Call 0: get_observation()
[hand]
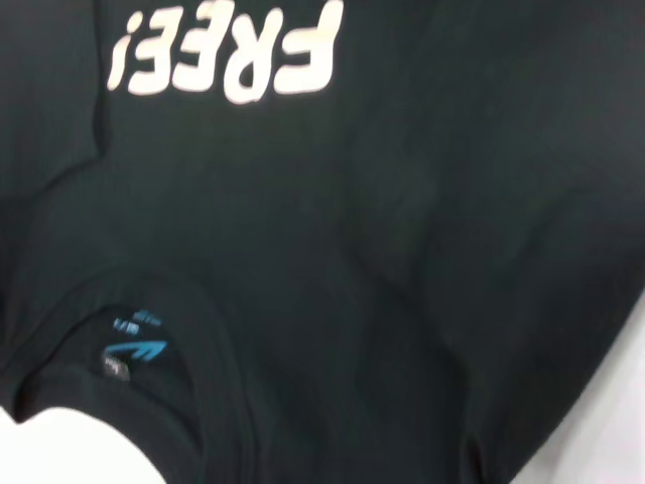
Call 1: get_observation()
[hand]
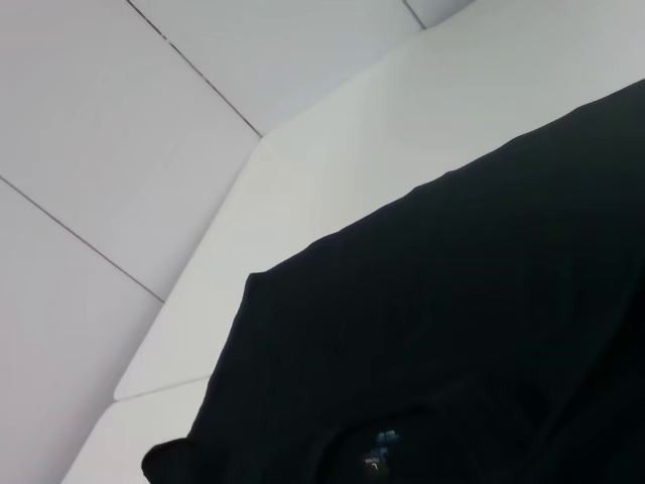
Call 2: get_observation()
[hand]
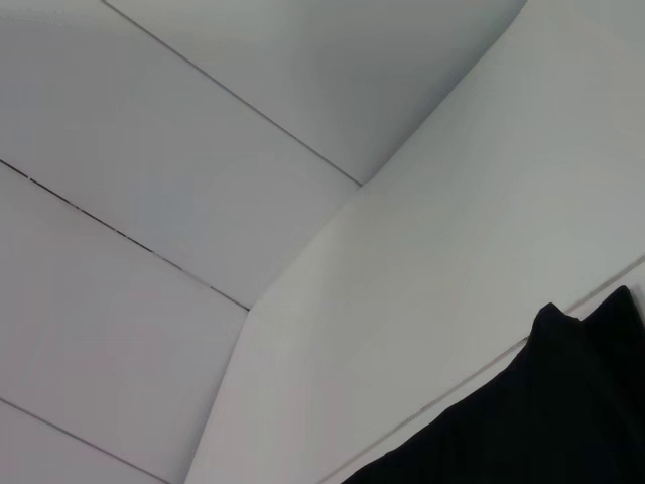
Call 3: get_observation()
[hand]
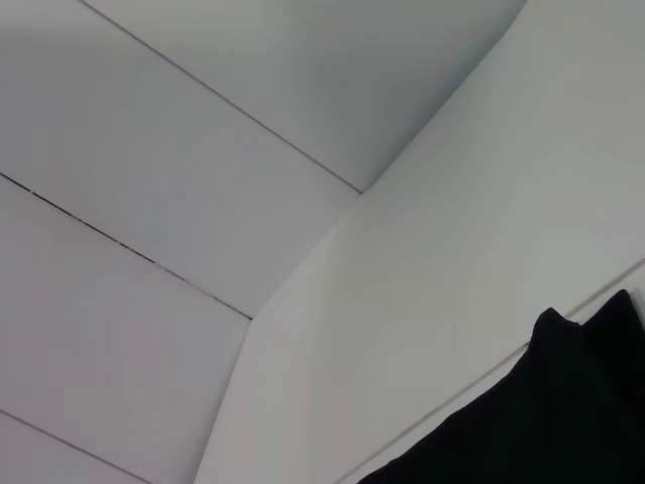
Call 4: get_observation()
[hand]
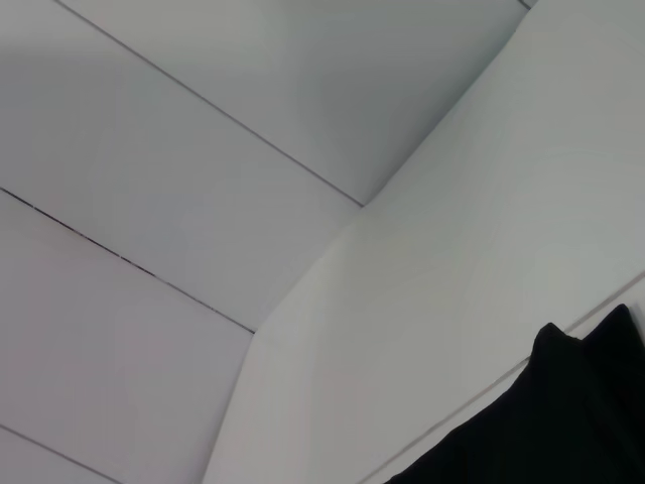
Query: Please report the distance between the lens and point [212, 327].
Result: From where the picture was taken, point [212, 327] is about 47.1 in away.
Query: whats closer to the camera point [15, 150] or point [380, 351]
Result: Comparing point [15, 150] with point [380, 351], the nearer to the camera is point [380, 351].
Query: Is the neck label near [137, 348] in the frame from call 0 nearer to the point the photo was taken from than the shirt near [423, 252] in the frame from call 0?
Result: No
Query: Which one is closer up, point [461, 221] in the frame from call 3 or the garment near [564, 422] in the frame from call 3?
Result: Out of point [461, 221] in the frame from call 3 and the garment near [564, 422] in the frame from call 3, closest to the camera is the garment near [564, 422] in the frame from call 3.
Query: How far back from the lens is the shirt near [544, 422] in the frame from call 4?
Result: The camera's distance to the shirt near [544, 422] in the frame from call 4 comes out to 14.6 in.
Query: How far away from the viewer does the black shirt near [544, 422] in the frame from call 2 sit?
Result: Seen from the camera, the black shirt near [544, 422] in the frame from call 2 lies at a depth of 14.5 in.
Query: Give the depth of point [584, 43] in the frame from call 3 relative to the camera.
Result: The z-distance from the camera to point [584, 43] in the frame from call 3 is 24.8 in.
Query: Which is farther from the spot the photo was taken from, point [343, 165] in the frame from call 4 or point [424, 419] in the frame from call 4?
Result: Checking point [343, 165] in the frame from call 4 against point [424, 419] in the frame from call 4, the farther from the camera turns out to be point [343, 165] in the frame from call 4.
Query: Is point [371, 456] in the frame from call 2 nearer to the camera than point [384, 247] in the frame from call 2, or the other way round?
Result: Weighing point [384, 247] in the frame from call 2 against point [371, 456] in the frame from call 2 for camera distance, the nearer is point [371, 456] in the frame from call 2.
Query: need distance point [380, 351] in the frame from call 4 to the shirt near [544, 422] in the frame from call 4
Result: The direct distance between point [380, 351] in the frame from call 4 and the shirt near [544, 422] in the frame from call 4 works out to 11.9 in.
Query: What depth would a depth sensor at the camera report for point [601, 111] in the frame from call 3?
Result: Point [601, 111] in the frame from call 3 has a depth from the camera of 20.6 in.
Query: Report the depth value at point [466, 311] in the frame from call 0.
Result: The camera is separated from point [466, 311] in the frame from call 0 by 8.8 in.
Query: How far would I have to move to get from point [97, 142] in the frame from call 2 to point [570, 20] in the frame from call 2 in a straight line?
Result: Taking depth into account, point [97, 142] in the frame from call 2 and point [570, 20] in the frame from call 2 are 29.3 in apart.
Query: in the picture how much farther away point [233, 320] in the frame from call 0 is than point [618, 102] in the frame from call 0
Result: The camera's distance to point [233, 320] in the frame from call 0 is greater than its distance to point [618, 102] in the frame from call 0 by 3.0 in.
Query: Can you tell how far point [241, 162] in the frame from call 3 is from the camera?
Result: The distance from the camera to point [241, 162] in the frame from call 3 is 40.6 in.
